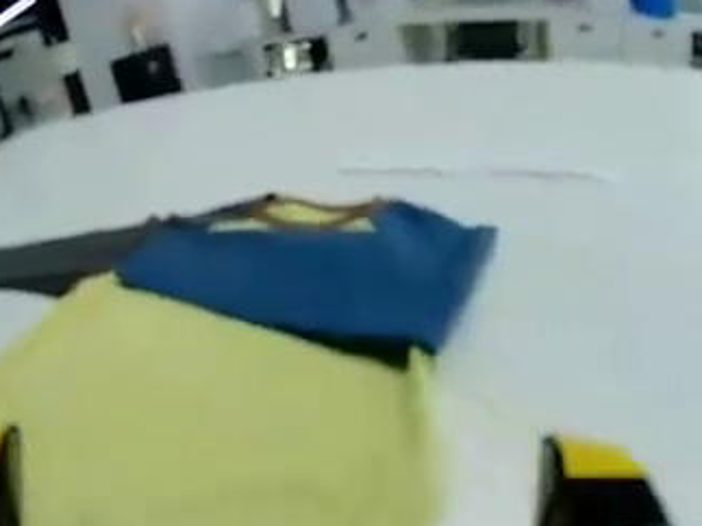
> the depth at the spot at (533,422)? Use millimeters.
220 millimeters
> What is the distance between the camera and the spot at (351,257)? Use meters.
0.357 meters
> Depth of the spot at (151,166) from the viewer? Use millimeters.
686 millimeters
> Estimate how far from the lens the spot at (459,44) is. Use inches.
119.0 inches
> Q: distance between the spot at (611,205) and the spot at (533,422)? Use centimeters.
25.7 centimeters
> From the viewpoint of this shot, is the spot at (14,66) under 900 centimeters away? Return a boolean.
True
